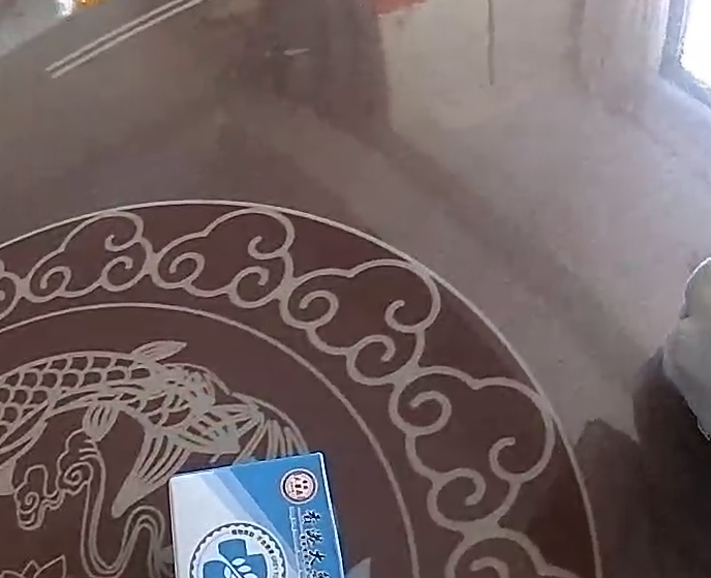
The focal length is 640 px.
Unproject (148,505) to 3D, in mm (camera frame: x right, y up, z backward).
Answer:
(-64, -67, -183)

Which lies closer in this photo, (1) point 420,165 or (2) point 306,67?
(1) point 420,165

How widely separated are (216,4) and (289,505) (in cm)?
33.7

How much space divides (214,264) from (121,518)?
103 mm

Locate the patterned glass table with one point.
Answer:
[285,157]

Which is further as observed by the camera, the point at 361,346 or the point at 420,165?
the point at 420,165

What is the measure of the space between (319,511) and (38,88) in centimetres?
32.2

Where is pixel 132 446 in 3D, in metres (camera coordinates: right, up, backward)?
(-0.073, -0.051, -0.196)

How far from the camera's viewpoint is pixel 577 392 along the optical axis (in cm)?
20.0

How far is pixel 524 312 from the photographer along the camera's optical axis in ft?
0.72

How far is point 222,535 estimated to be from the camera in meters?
0.14

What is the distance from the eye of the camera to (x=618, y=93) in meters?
0.30

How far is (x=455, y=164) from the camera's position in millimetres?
266

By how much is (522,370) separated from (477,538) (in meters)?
0.06

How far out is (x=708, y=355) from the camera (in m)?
0.17

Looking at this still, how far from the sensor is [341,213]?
25.2 cm

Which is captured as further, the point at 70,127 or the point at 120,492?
the point at 70,127

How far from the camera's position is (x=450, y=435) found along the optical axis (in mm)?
193
